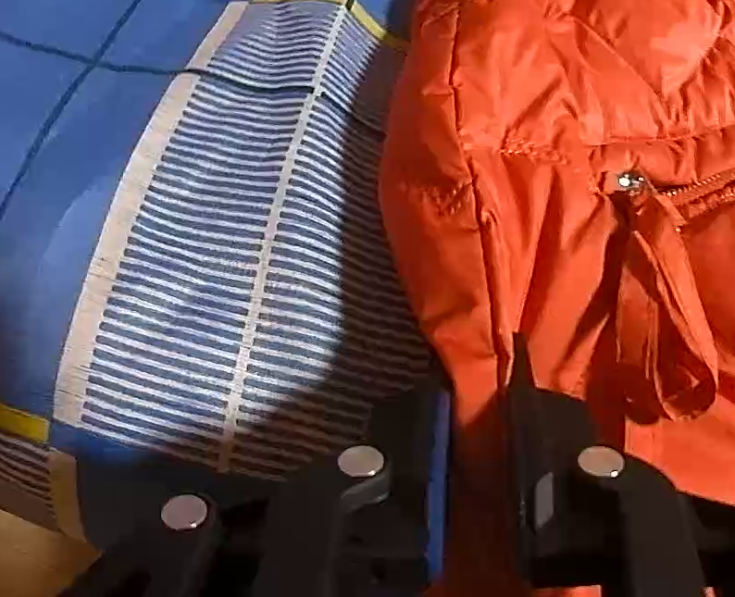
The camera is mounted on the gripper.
[INFO] orange jacket (x, y): (704, 149)
[INFO] pixel (597, 45) or pixel (243, 353) in front: pixel (243, 353)
